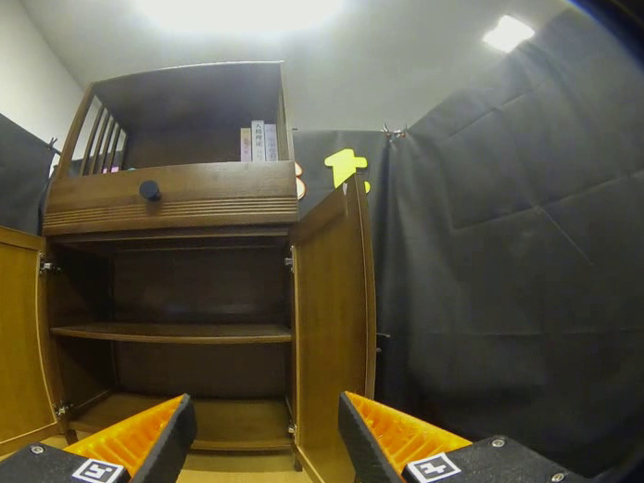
Query: Give an estimate of the distance between the round knob located at x=150, y=191 and the single shelf located at x=175, y=332. I need it in millimeters. No need to be exact. Say it as you would aloud.
Result: two hundred forty-four millimetres
Query: Give an estimate of the distance between the spot at x=225, y=297 and the spot at x=229, y=320. I need it in millimeters. No need to be exact. Say it as you would aloud.
Result: fifty-six millimetres
Query: Give an estimate of the distance between the spot at x=465, y=229 and the spot at x=123, y=349. I need it in millimeters. No need to be exact. Say it as you would aloud.
Result: nine hundred forty-three millimetres
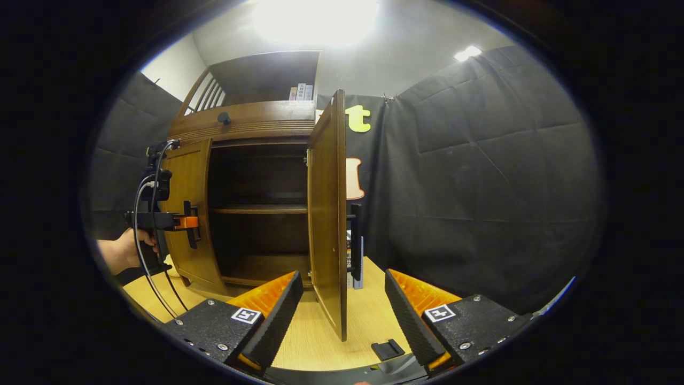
Query: Give an estimate of the distance between the spot at x=441, y=113 and the spot at x=403, y=98. I need it in millimeters. No need to be exact. Say it as you would aloud.
Result: three hundred thirty-three millimetres
Query: Give an estimate of the distance between the spot at x=398, y=206 and the spot at x=269, y=196. I need it in millimeters. No need to be exact. Say it as you would aloud.
Result: five hundred ninety millimetres
Query: Give an estimate of the distance between the spot at x=389, y=109 and the spot at x=233, y=195. I need it in millimeters. No need to be exact. Say it as you would aloud.
Result: one thousand six millimetres
